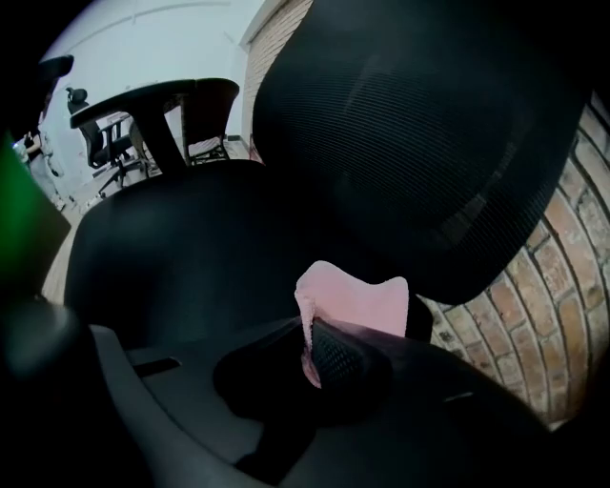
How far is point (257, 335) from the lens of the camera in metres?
0.07

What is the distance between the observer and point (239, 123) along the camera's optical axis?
173.7 cm

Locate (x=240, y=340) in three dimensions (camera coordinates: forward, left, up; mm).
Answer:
(63, 35, -51)

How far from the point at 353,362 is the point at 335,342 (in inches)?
0.67

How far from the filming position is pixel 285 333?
8.6 centimetres

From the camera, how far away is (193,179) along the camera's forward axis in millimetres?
214

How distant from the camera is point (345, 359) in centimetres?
6.7

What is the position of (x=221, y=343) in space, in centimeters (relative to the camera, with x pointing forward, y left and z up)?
(5.6, 4.2, -4.9)

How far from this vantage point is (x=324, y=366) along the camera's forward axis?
0.09 meters

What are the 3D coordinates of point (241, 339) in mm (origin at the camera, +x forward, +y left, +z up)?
(64, 35, -52)

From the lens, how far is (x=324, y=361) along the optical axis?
3.40 inches

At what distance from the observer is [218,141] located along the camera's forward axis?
589 millimetres

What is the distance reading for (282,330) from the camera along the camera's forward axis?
0.286 feet
